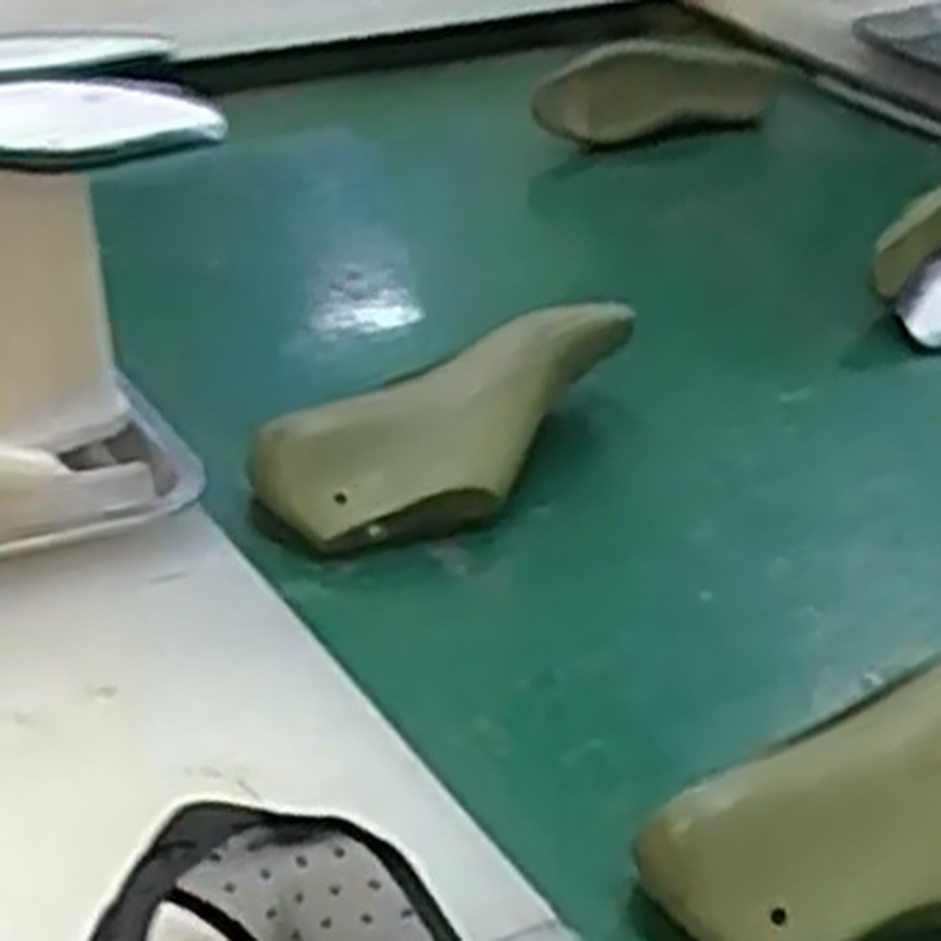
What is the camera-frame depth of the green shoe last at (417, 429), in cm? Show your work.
Edge pixels: (252, 488), (634, 327)
True size parallel to the image plane ≈ 22.5 cm
Size in the image = √((634 - 252)² + (488 - 327)²) = 415 px
Focal length ≈ 1700 px
Distance = focal length × true size / size in the image = 1700 × 22.5 / 415 = 92.2 cm
